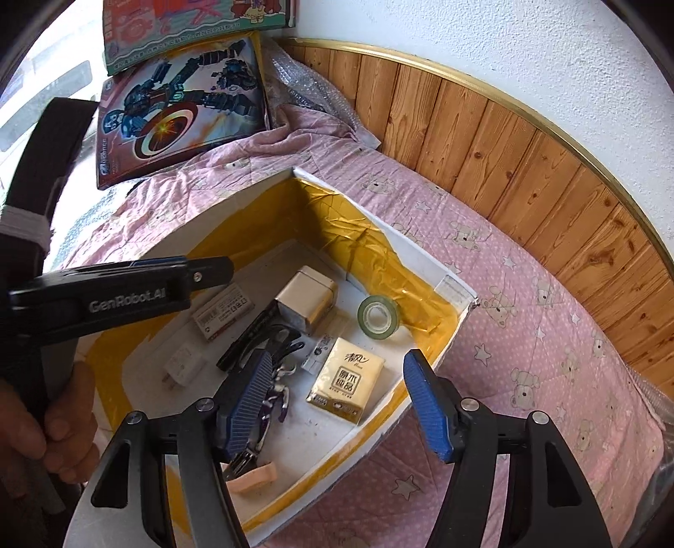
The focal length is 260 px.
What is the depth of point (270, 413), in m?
0.223
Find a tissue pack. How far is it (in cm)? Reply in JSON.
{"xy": [348, 380], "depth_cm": 23.2}
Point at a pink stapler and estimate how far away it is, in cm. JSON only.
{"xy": [252, 476], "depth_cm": 17.6}
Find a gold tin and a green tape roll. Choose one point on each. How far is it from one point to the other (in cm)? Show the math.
Gold tin: pixel (306, 298), depth ~ 25.4 cm
Green tape roll: pixel (377, 316), depth ~ 27.8 cm
Difference across the image ~ 7.6 cm
Depth difference = 27.8 - 25.4 = 2.4 cm
Distance = sqrt(difference across the image**2 + depth difference**2) = sqrt(7.6**2 + 2.4**2) = 8.0 cm
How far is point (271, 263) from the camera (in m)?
0.323
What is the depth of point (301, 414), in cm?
23.5
